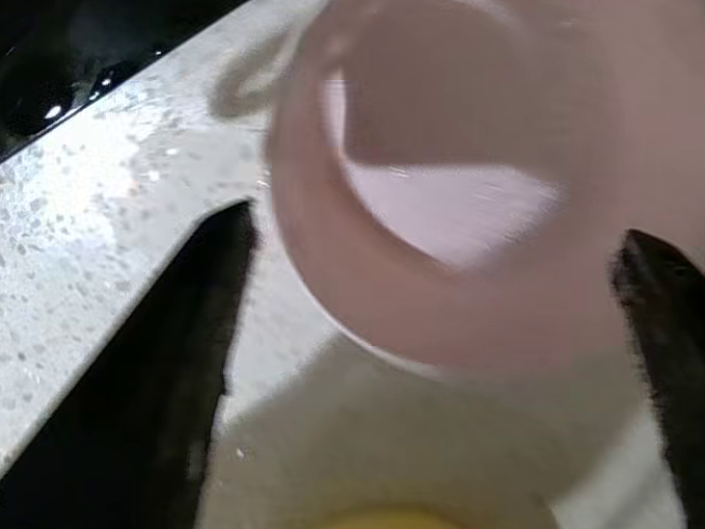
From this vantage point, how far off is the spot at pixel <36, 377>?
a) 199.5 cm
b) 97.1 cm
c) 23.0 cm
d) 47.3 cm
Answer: c)
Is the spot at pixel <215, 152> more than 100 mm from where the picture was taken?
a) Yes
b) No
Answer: a)
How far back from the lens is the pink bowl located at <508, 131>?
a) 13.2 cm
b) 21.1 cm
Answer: b)
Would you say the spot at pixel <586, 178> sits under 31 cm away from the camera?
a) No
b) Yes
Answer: b)
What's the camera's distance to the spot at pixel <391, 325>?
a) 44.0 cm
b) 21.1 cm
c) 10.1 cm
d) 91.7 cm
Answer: b)
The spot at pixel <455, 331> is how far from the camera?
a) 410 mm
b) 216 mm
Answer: b)
